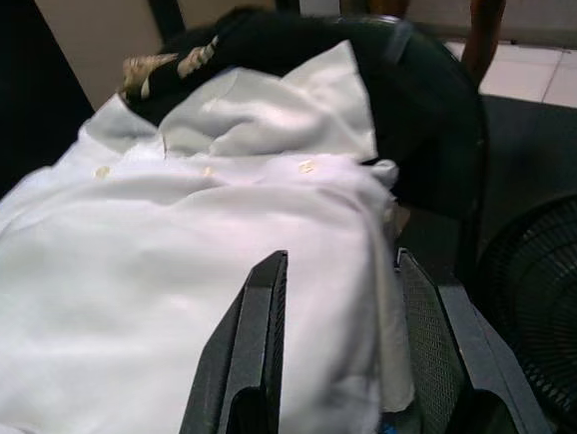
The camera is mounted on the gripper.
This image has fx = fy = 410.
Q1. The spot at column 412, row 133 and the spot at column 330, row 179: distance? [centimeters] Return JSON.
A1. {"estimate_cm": 8}

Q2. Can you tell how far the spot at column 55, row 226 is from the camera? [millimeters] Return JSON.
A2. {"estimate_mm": 257}

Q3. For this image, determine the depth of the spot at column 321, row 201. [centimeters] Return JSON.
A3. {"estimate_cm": 27}

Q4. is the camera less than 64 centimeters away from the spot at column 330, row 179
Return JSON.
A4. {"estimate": true}

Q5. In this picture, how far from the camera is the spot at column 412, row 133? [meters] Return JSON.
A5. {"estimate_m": 0.31}

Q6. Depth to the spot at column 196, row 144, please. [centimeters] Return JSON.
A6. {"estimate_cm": 35}

